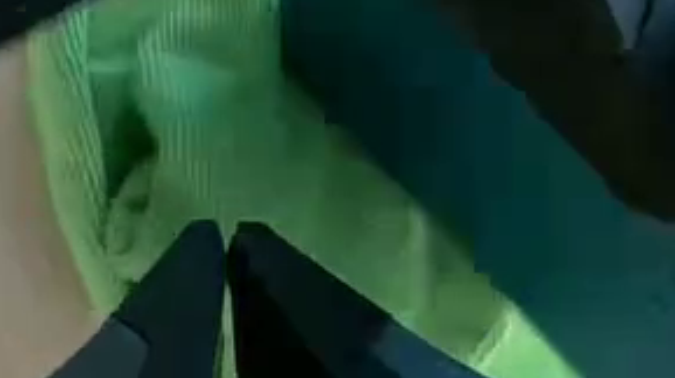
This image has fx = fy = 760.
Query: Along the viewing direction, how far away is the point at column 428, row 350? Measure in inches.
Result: 2.9in or so.
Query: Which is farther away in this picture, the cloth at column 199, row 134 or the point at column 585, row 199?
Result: I'd go with the cloth at column 199, row 134.
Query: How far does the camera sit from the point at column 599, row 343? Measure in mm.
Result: The depth is 163mm.
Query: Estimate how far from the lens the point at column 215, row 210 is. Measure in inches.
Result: It's 7.6in away.
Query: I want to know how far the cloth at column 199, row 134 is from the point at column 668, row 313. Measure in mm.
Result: 110mm or so.
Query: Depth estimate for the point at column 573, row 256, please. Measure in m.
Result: It's about 0.156m away.
